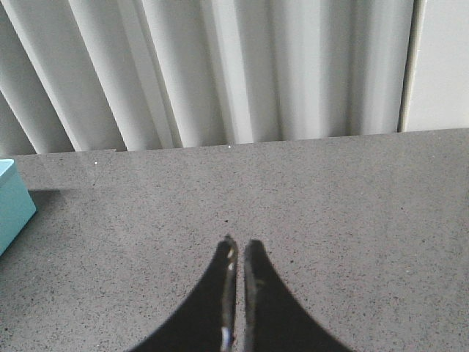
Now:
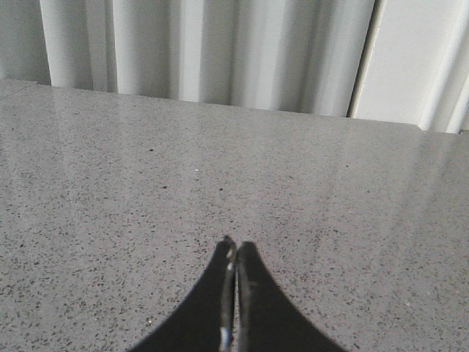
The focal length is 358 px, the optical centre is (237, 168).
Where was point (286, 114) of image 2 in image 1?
[335, 139]
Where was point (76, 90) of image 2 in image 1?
[148, 151]
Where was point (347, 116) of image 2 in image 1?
[398, 131]
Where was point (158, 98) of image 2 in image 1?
[217, 146]
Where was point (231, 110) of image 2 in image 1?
[282, 144]
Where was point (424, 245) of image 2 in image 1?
out of view
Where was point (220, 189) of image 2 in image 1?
[290, 260]
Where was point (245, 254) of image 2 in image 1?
on the gripper
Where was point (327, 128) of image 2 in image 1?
[379, 153]
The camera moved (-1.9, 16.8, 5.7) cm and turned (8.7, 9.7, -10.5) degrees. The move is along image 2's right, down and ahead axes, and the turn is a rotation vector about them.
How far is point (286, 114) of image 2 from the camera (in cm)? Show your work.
Match in image 1: (335, 139)
Lens distortion: small
Corrected for the turn = (335, 139) rotated by (-8.7, -9.7, 10.5) degrees = (271, 206)
Shift in y = 206 − 114 = 92 px
Pixels from centre = 206 − 168 = 38 px
Depth = (focal length × move down − pixels from centre × move ahead) ÷ shift = (358 × 16.8 − 38 × 5.7) ÷ 92 = (6014.4 − 216.6) ÷ 92 = 5797.8 ÷ 92 = 63.0 cm
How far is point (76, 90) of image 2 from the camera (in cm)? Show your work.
Match in image 1: (148, 151)
Lens distortion: small
Corrected for the turn = (148, 151) rotated by (-8.7, -9.7, 10.5) degrees = (80, 183)
Shift in y = 183 − 90 = 93 px
Pixels from centre = 183 − 168 = 15 px
Depth = (focal length × move down − pixels from centre × move ahead) ÷ shift = (358 × 16.8 − 15 × 5.7) ÷ 93 = (6014.4 − 85.5) ÷ 93 = 5928.9 ÷ 93 = 63.8 cm
